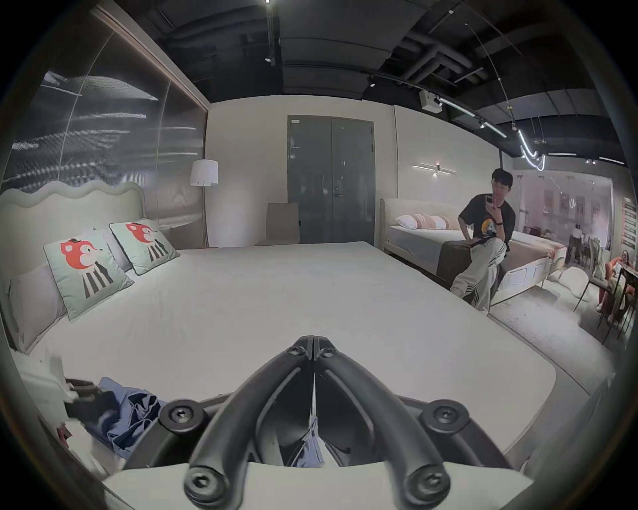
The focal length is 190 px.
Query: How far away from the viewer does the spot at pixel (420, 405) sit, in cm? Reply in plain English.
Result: The distance between the lens and the spot at pixel (420, 405) is 5.5 cm.
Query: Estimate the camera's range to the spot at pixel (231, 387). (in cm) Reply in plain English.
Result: The distance from the camera to the spot at pixel (231, 387) is 25.8 cm.
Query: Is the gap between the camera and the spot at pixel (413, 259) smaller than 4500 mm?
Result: Yes.
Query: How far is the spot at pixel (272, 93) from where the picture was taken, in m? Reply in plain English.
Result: The distance from the camera to the spot at pixel (272, 93) is 2.301 m.
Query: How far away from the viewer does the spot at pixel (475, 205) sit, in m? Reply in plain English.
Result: The z-distance from the camera to the spot at pixel (475, 205) is 1.250 m.
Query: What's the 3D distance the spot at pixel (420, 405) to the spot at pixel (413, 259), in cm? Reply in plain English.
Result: The estimated distance from the spot at pixel (413, 259) to the spot at pixel (420, 405) is 242.1 cm.
